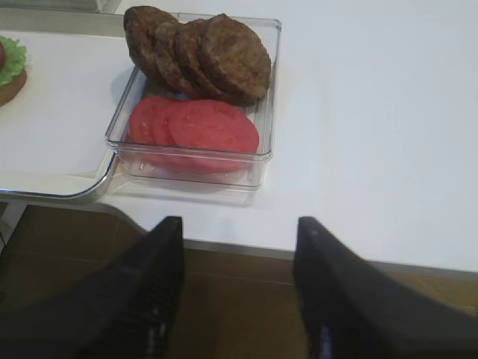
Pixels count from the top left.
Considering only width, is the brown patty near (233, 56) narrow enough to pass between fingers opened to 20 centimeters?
Yes.
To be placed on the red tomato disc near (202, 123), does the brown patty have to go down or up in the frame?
Down.
